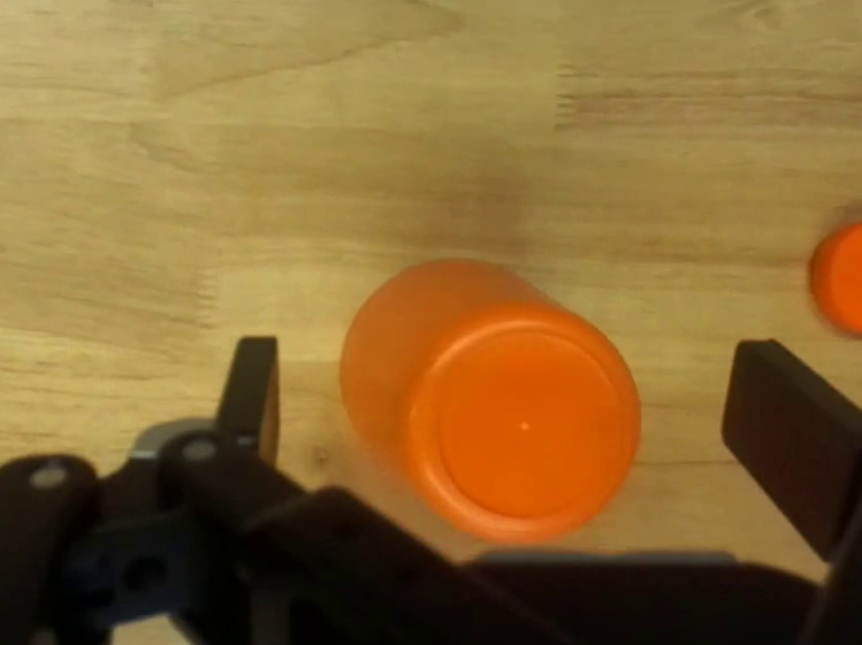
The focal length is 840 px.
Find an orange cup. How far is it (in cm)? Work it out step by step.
Location: (486, 382)
Edge pixels: (412, 481), (570, 312)
Span in pixels = √((570 - 412)² + (481 - 312)²) = 231 px
True span ≈ 5.4 cm
Depth = focal length · true span / span in pixels = 840 · 5.4 / 231 = 19.6 cm
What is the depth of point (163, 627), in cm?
27.4
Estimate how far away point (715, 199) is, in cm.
28.1
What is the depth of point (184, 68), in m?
0.270
